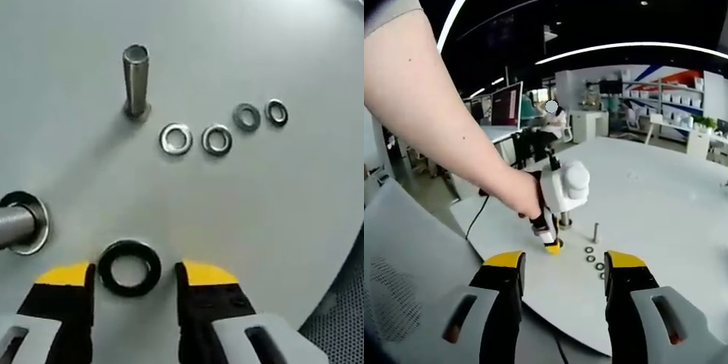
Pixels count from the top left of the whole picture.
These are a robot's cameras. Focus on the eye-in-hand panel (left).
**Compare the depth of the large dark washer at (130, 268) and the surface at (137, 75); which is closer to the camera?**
surface at (137, 75)

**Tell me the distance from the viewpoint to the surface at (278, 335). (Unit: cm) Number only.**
5.5

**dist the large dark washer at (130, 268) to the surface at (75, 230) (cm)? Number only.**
3.8

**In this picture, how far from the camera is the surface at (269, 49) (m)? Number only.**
0.153

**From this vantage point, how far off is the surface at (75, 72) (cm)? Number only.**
12.4

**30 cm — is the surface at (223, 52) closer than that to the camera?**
Yes.

